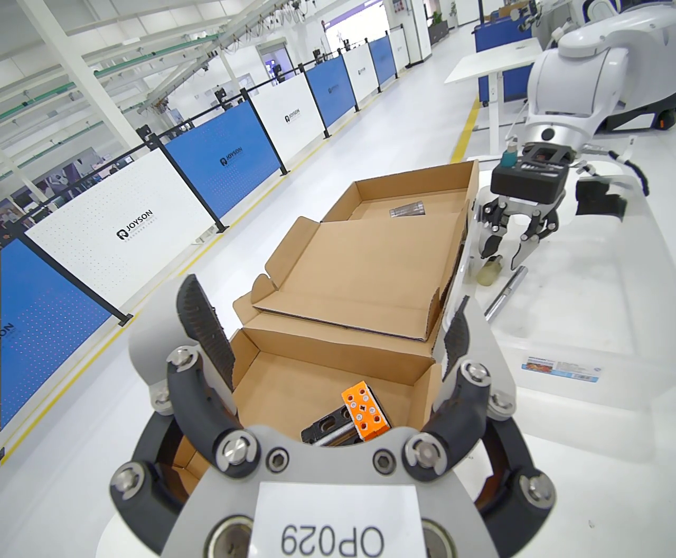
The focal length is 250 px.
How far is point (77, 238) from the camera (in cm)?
206.9
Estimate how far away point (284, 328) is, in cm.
38.8
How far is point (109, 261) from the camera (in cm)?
228.1
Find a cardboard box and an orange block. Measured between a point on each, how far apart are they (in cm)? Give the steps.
Cardboard box: pixel (367, 270), depth ≈ 44.0 cm
Orange block: pixel (369, 421), depth ≈ 26.1 cm
Gap in the image plane ≈ 16.9 cm
Depth gap = 44.0 - 26.1 = 17.9 cm
Distance = √(gap in the image plane² + depth gap²) = √(16.9² + 17.9²) = 24.6 cm
